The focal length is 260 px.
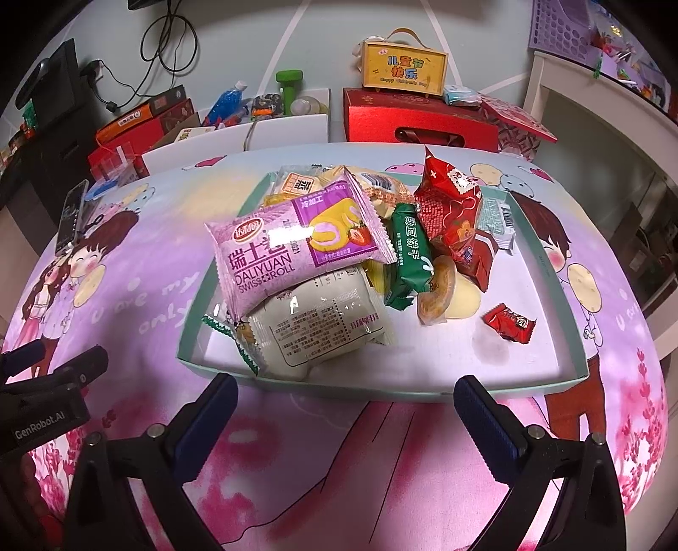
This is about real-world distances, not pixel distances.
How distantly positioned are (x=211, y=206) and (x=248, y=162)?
120 millimetres

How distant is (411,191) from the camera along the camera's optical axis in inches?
10.76

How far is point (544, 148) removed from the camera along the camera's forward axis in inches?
23.75

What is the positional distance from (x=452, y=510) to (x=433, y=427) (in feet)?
0.198

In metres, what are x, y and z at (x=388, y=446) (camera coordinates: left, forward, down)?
(-0.028, 0.140, 0.090)

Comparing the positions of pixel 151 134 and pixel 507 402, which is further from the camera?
pixel 151 134

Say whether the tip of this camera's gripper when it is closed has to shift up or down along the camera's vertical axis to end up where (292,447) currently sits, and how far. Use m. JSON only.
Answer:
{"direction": "down", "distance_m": 0.055}

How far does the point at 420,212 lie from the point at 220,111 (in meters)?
0.673

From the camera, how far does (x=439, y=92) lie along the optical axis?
470mm

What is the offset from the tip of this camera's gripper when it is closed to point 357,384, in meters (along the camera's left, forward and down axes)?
(-0.008, 0.034, 0.019)

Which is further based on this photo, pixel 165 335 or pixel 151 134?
pixel 151 134

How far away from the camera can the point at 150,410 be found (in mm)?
146

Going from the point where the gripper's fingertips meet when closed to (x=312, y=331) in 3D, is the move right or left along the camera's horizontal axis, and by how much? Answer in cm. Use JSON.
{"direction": "left", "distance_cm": 2.0}

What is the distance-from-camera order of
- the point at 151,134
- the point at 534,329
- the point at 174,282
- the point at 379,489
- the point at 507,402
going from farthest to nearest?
the point at 151,134 > the point at 174,282 > the point at 534,329 > the point at 507,402 > the point at 379,489

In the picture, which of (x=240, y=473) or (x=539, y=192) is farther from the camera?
(x=539, y=192)

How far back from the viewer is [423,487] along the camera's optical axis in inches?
4.78

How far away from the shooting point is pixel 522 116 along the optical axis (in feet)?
1.391

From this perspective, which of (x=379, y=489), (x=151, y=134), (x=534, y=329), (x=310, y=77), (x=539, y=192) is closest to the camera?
(x=379, y=489)

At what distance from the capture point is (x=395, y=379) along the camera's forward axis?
0.164 meters

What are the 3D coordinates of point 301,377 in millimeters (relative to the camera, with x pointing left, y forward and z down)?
(26, 157, 49)

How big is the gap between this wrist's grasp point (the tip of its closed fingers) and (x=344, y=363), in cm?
4.2

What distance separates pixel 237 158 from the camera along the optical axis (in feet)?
1.185

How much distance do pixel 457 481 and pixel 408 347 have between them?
0.328ft

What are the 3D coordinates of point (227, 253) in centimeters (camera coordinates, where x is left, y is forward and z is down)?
(6.6, 13.6, -2.6)

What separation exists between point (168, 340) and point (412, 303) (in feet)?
0.658

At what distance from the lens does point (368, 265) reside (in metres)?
0.183

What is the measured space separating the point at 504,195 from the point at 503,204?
11mm
